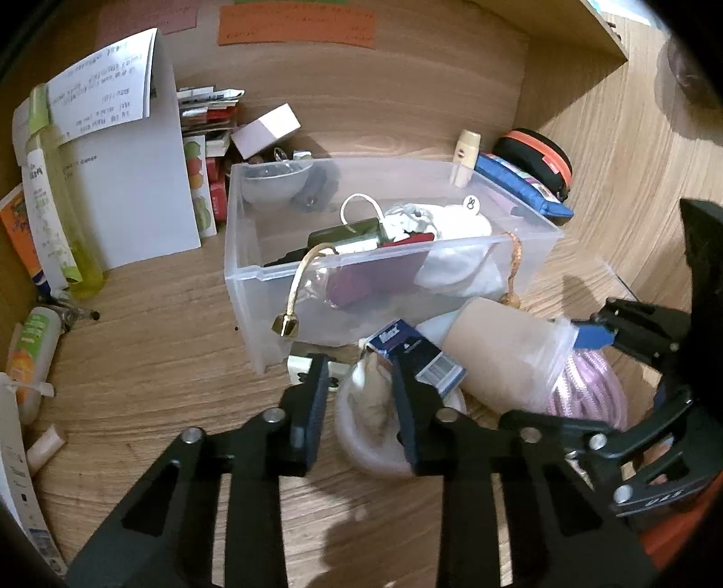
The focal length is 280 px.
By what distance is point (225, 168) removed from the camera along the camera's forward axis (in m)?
0.248

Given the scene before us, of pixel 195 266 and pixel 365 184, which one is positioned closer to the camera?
pixel 195 266

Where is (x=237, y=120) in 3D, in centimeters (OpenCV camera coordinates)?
(-15.8, -21.8, 27.8)

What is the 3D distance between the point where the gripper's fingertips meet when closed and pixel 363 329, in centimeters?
4.7

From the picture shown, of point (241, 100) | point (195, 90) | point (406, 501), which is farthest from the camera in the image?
point (241, 100)

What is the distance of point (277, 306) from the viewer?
0.415 ft

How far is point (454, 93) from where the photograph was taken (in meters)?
0.354

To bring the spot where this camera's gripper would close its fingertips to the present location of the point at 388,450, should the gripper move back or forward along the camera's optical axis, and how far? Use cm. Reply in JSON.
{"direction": "back", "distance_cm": 2.5}

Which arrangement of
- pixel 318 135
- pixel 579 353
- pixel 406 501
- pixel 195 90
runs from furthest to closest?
pixel 318 135
pixel 195 90
pixel 579 353
pixel 406 501

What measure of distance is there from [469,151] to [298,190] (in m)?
0.303

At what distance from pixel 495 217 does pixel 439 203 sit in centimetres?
8.1

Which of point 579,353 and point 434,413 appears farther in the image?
point 579,353

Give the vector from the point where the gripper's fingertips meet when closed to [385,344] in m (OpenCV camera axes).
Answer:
(0.012, -0.009, 0.008)

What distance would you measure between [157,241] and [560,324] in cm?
33.4

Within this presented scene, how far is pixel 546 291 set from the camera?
0.822 ft

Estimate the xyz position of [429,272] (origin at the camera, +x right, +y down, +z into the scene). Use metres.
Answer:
(0.039, -0.012, 0.157)

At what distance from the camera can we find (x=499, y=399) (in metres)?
0.116

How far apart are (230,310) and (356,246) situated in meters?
0.105

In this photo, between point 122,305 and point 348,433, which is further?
point 122,305

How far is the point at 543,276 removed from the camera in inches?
10.65

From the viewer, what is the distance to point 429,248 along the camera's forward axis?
141 millimetres

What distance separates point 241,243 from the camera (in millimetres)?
133

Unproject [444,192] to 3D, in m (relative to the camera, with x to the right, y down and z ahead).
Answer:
(0.102, -0.123, 0.314)

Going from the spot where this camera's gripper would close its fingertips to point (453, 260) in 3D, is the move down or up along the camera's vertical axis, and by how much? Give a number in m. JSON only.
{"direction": "up", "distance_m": 0.054}

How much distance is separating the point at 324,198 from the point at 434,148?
270 millimetres

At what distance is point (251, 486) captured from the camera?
49mm

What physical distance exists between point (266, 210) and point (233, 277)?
16.6 centimetres
